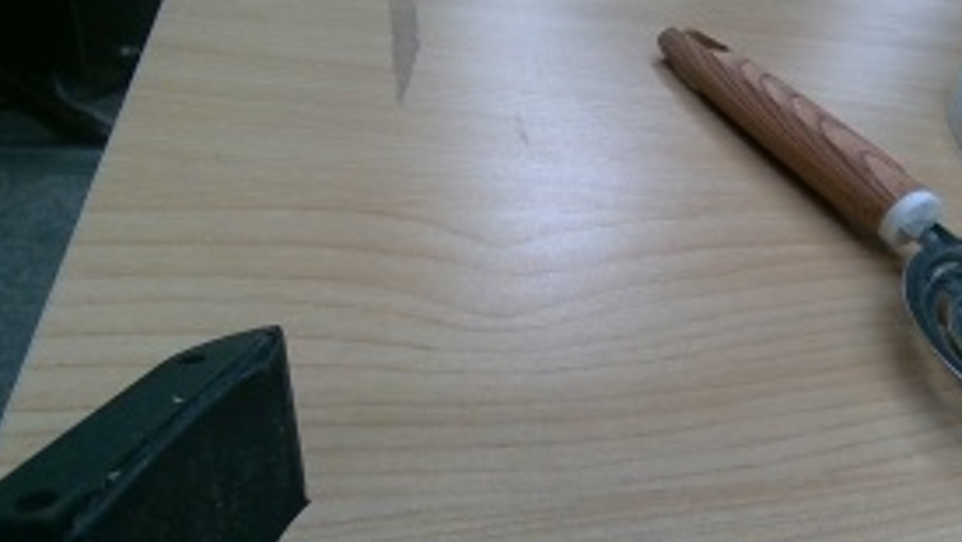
Edge to edge, how wide is the handle at 855,176?
=> roughly 20 millimetres
what is distance of the handle at 855,176 to the camera
=> roughly 214 millimetres
